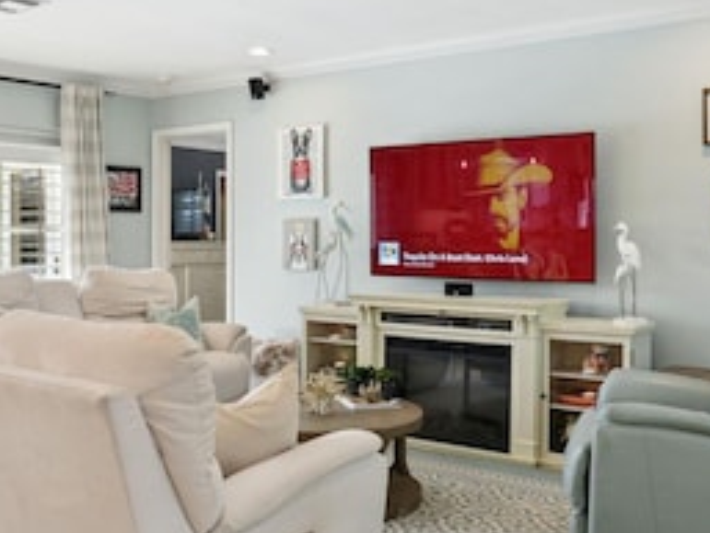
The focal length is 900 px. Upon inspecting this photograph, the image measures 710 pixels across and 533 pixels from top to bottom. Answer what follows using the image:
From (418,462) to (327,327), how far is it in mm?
1236

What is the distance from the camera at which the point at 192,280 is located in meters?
8.05

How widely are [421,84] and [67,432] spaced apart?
434cm

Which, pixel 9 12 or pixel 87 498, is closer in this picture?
pixel 87 498

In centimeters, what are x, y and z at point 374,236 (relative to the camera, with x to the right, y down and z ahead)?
(11, -20, 595)

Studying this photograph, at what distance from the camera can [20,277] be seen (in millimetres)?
5211

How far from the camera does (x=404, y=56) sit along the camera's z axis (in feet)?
19.3

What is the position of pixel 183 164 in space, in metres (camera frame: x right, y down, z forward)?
(-1.61, -0.95, 8.24)

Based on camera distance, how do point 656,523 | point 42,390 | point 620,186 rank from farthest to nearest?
point 620,186, point 656,523, point 42,390

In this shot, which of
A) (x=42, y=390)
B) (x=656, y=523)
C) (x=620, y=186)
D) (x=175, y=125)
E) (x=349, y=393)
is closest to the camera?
(x=42, y=390)

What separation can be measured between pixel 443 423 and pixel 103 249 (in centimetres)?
293

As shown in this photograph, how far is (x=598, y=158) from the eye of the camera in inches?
207

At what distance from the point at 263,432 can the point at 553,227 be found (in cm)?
328

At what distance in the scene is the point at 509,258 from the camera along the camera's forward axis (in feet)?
17.8

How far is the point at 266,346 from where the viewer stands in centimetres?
565

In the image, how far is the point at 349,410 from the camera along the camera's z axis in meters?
3.94

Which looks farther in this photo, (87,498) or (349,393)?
(349,393)

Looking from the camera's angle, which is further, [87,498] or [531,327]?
[531,327]

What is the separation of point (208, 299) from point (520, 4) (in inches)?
177

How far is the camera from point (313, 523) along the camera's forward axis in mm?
2343

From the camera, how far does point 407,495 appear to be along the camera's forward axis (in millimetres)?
4019

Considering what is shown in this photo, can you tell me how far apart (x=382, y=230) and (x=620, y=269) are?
1562mm

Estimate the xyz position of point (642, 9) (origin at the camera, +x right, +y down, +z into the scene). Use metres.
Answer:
(1.50, -1.37, 4.97)
